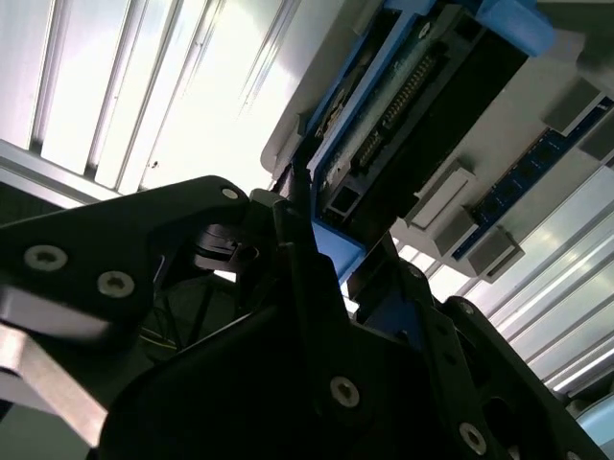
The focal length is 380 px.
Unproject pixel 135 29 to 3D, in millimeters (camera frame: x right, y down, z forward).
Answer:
(-105, -124, 234)

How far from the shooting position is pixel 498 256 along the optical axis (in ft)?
0.926

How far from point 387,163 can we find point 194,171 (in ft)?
0.673

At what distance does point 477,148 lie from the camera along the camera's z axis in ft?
0.853

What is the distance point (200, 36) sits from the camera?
0.773ft

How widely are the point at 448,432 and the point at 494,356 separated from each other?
4.3 centimetres

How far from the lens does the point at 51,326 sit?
0.060 m

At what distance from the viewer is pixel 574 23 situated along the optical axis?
0.402ft

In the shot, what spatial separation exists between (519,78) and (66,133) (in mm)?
309

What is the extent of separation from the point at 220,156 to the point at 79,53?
0.109 m

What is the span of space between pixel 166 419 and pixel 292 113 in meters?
0.228

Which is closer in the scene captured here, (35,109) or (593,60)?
(593,60)

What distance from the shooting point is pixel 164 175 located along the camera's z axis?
0.287 meters

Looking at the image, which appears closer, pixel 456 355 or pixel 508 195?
pixel 456 355

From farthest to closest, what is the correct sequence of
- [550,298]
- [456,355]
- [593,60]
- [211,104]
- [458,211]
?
[550,298], [458,211], [211,104], [593,60], [456,355]

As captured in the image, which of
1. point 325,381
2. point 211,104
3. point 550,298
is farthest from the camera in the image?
point 550,298

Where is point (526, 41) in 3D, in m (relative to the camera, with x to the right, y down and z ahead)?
(0.051, -0.043, 0.086)

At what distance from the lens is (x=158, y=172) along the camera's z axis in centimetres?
28.7

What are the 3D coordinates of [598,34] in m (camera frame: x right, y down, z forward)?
(0.086, -0.057, 0.111)

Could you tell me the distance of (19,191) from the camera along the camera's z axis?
0.296 metres

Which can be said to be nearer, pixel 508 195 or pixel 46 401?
pixel 46 401

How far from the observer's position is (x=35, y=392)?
0.066 metres

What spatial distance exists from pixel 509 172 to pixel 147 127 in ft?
0.844
